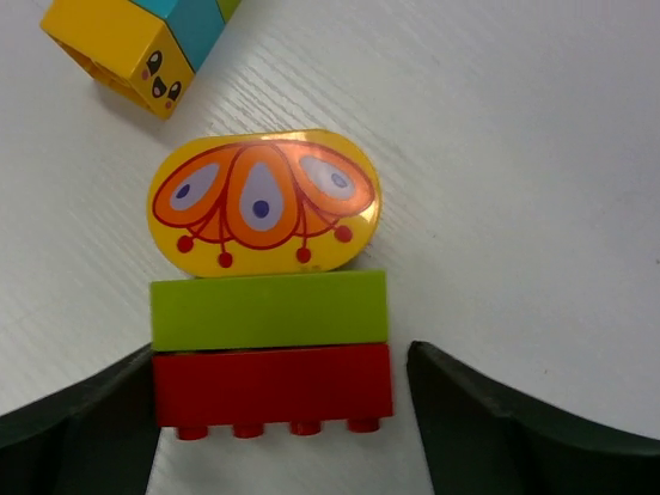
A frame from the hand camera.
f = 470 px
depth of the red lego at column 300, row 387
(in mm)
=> 121 mm
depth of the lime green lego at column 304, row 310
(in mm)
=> 121 mm
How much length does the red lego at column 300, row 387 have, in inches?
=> 2.4 in
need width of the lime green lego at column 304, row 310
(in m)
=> 0.018 m
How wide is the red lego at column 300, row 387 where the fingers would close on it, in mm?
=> 19 mm
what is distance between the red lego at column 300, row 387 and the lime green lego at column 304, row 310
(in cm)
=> 2.0 cm
